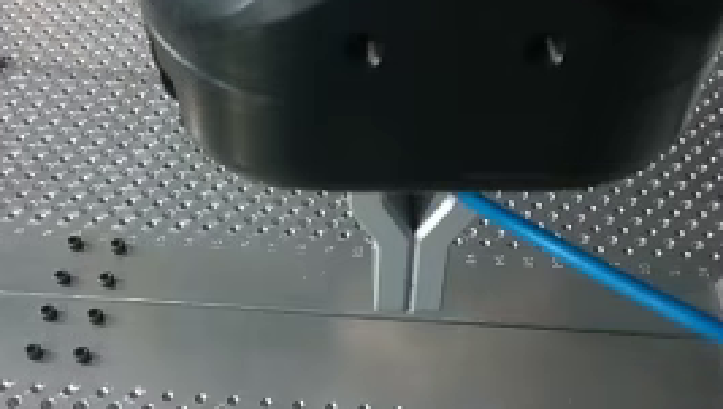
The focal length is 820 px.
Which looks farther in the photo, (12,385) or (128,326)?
(128,326)

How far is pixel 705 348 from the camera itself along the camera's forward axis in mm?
532

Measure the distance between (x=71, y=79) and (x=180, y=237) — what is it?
8.21 inches

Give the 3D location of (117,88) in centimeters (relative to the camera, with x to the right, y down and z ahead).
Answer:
(-20.4, -9.7, 69.3)

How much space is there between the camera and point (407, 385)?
0.503 m

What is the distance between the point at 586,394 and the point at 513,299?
81mm

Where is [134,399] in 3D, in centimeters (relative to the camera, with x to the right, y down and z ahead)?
(-13.8, 11.9, 49.4)

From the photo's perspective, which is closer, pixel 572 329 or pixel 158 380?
pixel 158 380

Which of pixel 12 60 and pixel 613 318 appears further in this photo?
pixel 12 60

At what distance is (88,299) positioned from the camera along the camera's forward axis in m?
0.540

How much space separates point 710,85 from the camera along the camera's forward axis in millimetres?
719

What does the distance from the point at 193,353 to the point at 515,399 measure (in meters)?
0.203

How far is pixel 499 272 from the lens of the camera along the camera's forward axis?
569 mm

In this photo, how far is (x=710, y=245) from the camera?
59.2 centimetres

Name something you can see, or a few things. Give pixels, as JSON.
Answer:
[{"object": "cable", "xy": [697, 323]}]

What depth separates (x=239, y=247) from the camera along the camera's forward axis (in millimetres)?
576

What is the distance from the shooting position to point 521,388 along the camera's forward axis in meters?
0.505

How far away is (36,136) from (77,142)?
0.033 m
